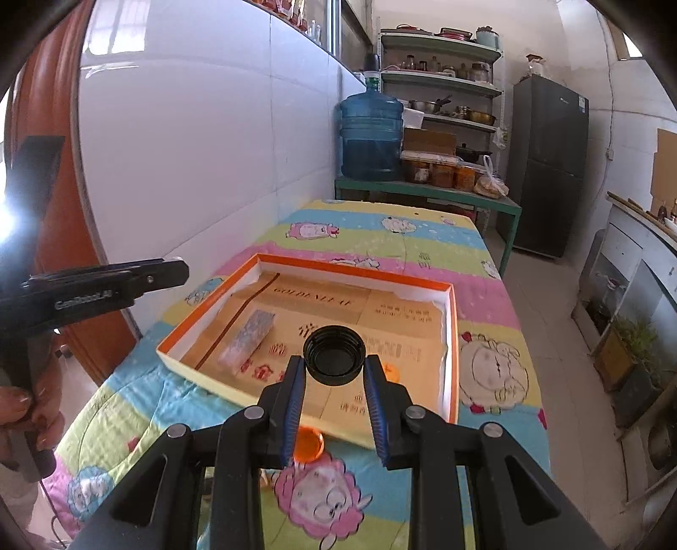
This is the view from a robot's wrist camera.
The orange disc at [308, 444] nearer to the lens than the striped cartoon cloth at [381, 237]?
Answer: yep
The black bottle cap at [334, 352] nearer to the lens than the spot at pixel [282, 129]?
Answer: yep
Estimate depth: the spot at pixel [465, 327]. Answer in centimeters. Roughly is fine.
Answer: 31cm
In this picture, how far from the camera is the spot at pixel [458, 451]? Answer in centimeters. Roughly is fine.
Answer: 6cm
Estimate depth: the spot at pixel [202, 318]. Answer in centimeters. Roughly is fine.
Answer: 30cm
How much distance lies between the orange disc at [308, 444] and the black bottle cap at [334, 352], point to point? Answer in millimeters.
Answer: 111mm
